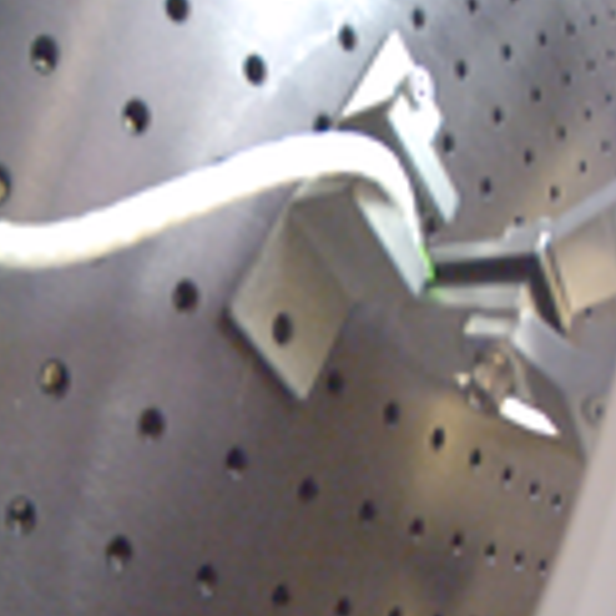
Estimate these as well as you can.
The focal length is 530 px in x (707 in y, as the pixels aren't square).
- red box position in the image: Not visible.
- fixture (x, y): (x=325, y=285)
